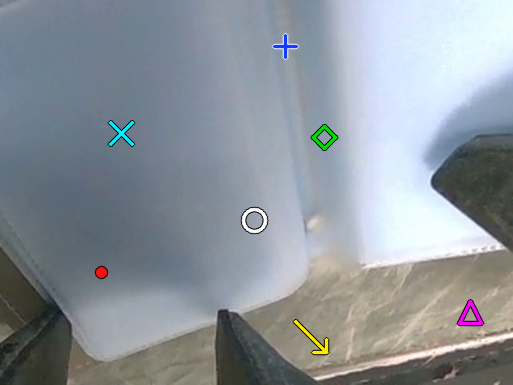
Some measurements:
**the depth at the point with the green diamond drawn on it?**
About 137 millimeters.

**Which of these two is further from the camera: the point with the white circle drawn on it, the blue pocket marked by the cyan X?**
The point with the white circle drawn on it.

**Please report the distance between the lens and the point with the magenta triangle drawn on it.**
About 230 millimeters.

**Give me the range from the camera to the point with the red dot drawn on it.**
About 133 millimeters.

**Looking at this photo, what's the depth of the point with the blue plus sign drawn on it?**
About 122 millimeters.

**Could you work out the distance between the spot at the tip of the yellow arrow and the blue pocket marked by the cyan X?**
About 122 millimeters.

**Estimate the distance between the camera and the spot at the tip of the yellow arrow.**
About 207 millimeters.

